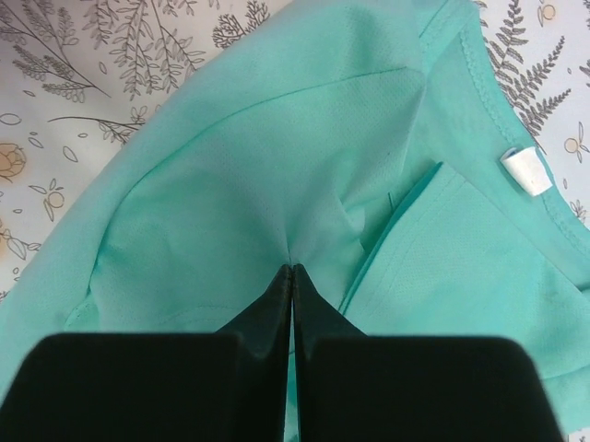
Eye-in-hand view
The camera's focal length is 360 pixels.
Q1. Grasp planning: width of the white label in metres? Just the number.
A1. 0.016

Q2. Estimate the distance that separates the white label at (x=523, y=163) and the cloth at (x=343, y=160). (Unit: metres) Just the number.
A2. 0.104

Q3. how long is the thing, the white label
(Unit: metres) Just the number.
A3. 0.027

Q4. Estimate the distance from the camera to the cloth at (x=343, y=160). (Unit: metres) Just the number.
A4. 0.167

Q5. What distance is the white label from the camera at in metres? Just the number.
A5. 0.193

